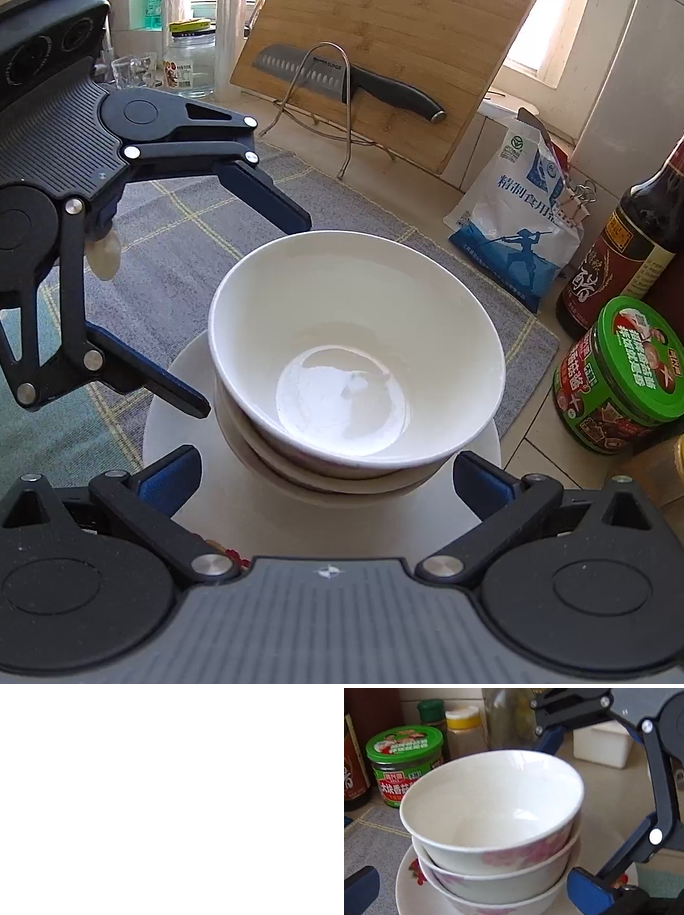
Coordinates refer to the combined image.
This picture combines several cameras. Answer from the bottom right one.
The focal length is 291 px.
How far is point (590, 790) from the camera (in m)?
0.36
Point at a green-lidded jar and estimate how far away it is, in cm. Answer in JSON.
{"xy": [407, 765], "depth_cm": 33.9}
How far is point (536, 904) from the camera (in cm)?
16.0
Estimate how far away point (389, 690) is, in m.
0.41
